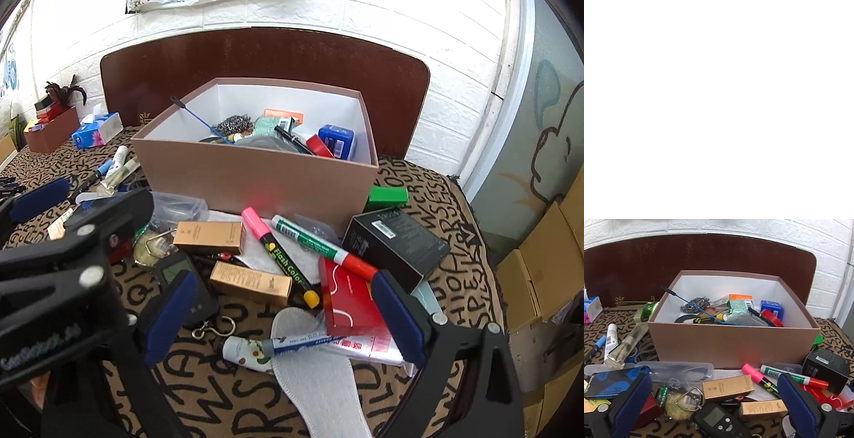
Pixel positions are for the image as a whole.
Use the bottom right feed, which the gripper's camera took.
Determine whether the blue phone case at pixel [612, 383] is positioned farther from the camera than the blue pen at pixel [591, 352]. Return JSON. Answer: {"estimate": false}
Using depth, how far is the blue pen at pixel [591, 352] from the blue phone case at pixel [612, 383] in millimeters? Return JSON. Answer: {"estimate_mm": 150}
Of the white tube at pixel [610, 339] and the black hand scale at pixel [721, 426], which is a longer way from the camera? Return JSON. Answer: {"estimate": "white tube"}
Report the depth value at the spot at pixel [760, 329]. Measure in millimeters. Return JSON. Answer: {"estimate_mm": 223}
